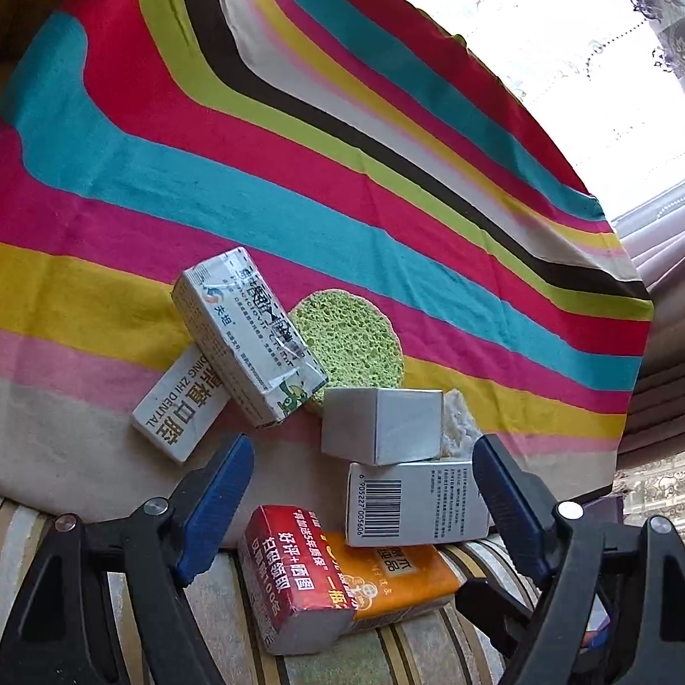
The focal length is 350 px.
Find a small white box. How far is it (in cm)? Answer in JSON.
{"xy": [379, 425], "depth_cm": 14.0}
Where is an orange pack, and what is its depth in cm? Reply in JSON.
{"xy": [396, 580], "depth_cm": 13.4}
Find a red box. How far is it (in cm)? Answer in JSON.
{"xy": [294, 575], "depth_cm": 10.1}
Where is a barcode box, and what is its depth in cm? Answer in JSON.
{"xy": [413, 504], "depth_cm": 14.1}
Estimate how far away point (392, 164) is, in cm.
34.4
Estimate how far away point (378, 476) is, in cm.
14.3
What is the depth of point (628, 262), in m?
0.535
